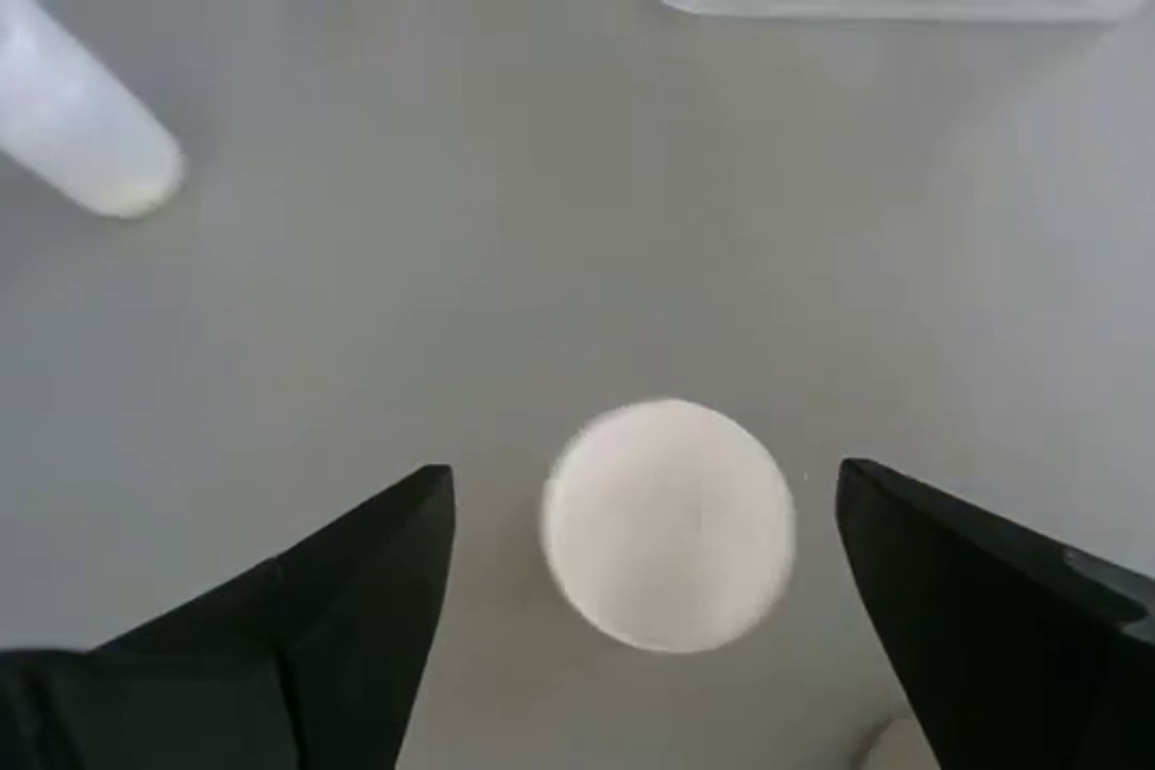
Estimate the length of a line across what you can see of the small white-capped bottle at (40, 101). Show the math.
Real size ~ 3.2 cm
Endpoints: (3, 150), (83, 47)
Apparent size = sqrt((83 - 3)**2 + (150 - 47)**2) = 130 px
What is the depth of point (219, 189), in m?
0.207
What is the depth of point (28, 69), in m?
0.159
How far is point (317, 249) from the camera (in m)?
0.202
